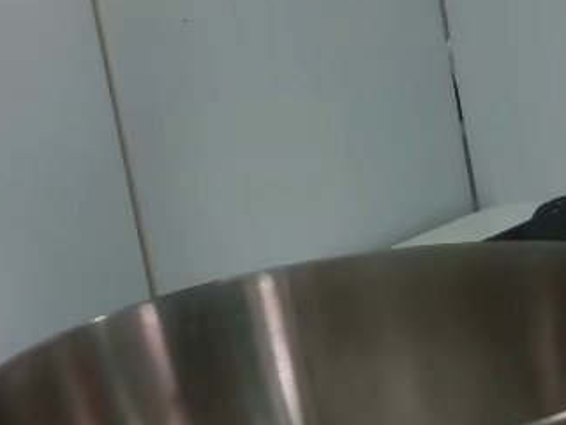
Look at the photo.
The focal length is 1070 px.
Q1. What is the distance between the camera and point x=193, y=348?
Options: 5.1 cm | 19.4 cm | 10.0 cm | 37.7 cm
A1. 37.7 cm

Q2. Pick the farther one: point x=150, y=143 or point x=528, y=314.
Options: point x=528, y=314 | point x=150, y=143
A2. point x=150, y=143

Q3. Camera-to-point x=277, y=394 range?
Options: 82.3 cm | 17.7 cm | 38.2 cm
A3. 38.2 cm

Q4. What's the distance to point x=11, y=274 from the camera position?
Options: 61.0 cm | 43.3 cm | 30.7 cm | 86.0 cm
A4. 61.0 cm

Q5. How far off is point x=191, y=149 from whoever took this picture?
Options: 37.2 cm | 70.3 cm
A5. 70.3 cm

